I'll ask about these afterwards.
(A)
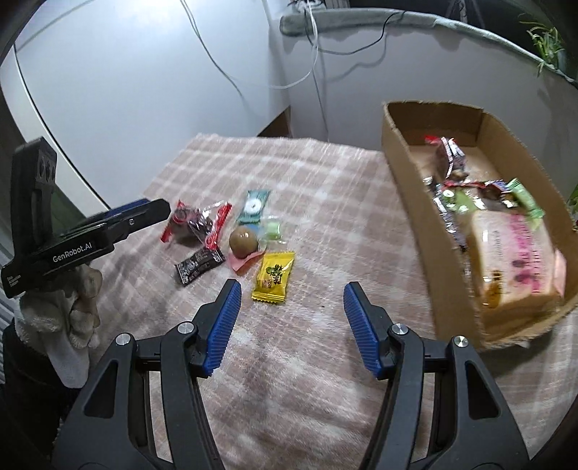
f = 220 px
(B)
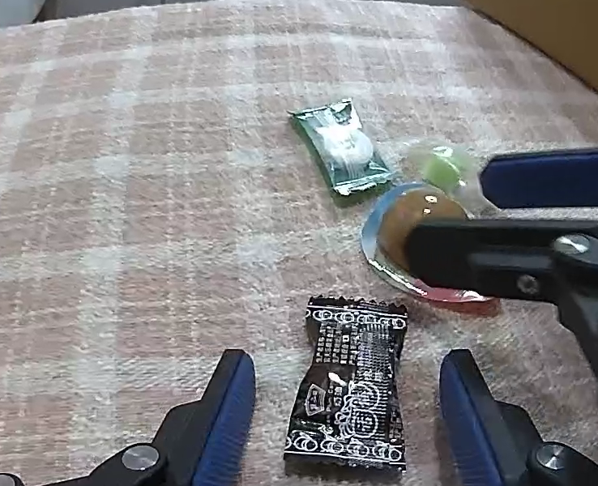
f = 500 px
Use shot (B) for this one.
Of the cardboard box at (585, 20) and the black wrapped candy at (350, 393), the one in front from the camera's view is the black wrapped candy.
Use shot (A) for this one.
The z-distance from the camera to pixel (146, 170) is 33.9 cm.
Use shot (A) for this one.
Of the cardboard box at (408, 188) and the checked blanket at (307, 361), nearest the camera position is the checked blanket.
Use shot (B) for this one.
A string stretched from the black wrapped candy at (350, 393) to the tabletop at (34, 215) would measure 11.7 cm.
